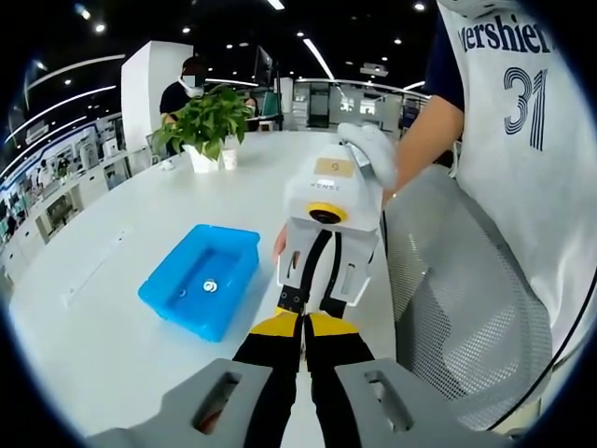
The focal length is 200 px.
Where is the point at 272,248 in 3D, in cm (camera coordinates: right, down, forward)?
(-5.2, 4.0, 34.2)

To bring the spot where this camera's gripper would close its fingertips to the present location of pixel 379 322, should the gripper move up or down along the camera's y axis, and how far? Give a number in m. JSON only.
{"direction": "down", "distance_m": 0.067}

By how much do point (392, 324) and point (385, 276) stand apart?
0.286 ft

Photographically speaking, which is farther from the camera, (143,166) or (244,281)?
(143,166)

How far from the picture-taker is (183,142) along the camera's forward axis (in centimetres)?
60.5

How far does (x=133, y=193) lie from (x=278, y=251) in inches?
29.93

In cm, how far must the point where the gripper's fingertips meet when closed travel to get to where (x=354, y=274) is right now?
6.5

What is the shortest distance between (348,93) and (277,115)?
15.079 ft

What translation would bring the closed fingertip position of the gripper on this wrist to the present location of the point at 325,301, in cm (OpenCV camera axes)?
(1.6, 0.6, 4.5)

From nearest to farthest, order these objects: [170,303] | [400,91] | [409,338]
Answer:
1. [409,338]
2. [170,303]
3. [400,91]

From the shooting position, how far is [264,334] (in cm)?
8.2

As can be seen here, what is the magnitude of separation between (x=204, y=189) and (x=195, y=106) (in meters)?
0.339

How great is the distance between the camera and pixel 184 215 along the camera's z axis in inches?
16.99

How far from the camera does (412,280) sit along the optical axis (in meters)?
0.266

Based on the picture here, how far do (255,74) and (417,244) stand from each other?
1.664 metres

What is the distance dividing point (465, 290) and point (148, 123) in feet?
11.132

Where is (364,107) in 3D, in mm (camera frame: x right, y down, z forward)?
(1876, -3567, 5005)

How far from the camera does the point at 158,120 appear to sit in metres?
2.034

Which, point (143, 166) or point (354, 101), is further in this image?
point (354, 101)

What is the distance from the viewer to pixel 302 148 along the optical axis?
102.8 centimetres

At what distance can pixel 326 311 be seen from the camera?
6.19 inches

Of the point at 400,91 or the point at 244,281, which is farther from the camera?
the point at 400,91

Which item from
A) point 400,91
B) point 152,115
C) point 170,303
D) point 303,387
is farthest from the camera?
point 400,91

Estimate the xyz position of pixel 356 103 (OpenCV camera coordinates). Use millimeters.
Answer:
(1649, -3705, 4985)

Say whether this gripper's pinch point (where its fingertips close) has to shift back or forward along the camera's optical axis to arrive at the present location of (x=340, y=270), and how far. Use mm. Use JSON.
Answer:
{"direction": "forward", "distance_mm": 51}

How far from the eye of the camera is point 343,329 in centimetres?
8.6

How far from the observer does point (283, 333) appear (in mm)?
86
